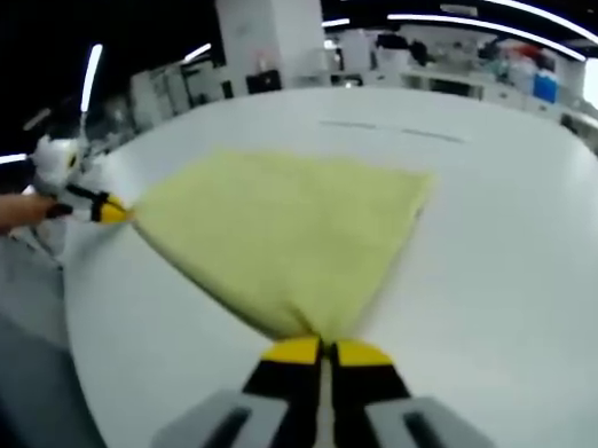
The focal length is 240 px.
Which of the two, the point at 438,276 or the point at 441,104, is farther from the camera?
the point at 441,104

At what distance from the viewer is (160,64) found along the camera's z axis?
402.3cm

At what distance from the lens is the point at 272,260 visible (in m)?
0.170

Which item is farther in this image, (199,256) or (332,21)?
(332,21)

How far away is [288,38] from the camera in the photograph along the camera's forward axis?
2.198m

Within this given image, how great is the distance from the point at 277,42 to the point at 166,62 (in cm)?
393.5

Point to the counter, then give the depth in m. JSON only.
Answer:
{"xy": [518, 250], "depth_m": 0.140}

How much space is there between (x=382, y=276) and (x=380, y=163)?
0.195 metres

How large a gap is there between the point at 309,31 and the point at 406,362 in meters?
3.434

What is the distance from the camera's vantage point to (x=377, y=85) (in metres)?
1.976

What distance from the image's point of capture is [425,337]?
0.115 metres

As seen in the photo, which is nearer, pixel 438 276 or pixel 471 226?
pixel 438 276

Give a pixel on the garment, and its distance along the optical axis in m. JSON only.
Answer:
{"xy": [289, 228], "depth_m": 0.195}

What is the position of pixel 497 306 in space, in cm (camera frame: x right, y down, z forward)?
(13.0, 5.6, 11.3)

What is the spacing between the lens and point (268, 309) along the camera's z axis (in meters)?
0.139

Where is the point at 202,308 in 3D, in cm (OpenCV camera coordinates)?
(-7.3, 6.2, 16.2)

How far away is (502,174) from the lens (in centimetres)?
23.1

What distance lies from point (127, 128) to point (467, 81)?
598.5 cm

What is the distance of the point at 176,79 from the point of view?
177.12 inches
